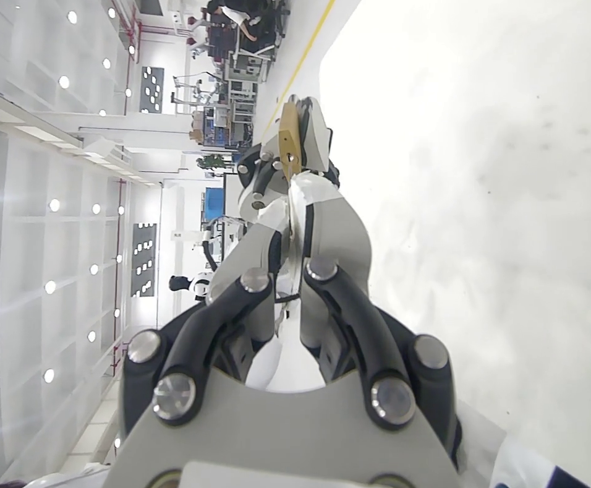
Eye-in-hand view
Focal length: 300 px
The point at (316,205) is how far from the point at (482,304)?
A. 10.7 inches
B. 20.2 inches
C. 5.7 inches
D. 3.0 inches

A.

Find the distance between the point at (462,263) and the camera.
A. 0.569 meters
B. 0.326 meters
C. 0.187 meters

B.

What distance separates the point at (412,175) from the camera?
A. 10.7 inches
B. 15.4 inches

B.

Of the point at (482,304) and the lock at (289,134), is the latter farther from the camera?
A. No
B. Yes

A.

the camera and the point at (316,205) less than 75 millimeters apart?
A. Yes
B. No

B.

